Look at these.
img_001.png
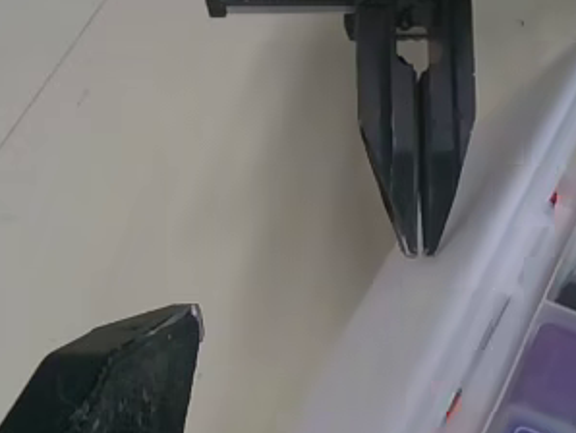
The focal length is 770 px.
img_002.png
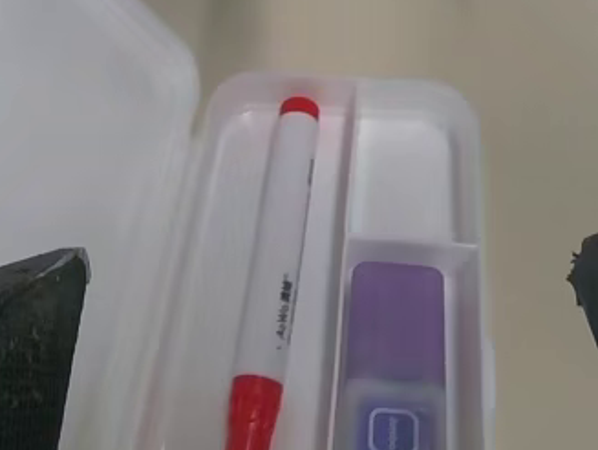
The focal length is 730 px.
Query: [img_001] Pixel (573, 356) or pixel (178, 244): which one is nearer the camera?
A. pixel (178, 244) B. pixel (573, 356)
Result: B.
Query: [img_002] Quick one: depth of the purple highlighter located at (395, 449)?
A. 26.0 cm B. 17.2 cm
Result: B.
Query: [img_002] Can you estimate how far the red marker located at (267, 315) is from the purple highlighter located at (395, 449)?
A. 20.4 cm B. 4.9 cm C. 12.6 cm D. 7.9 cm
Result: B.
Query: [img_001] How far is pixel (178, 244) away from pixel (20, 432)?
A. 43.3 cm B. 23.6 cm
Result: B.
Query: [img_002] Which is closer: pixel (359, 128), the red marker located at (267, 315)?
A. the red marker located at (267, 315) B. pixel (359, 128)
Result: A.
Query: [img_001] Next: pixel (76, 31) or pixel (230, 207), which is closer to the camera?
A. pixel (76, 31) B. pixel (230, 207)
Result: B.
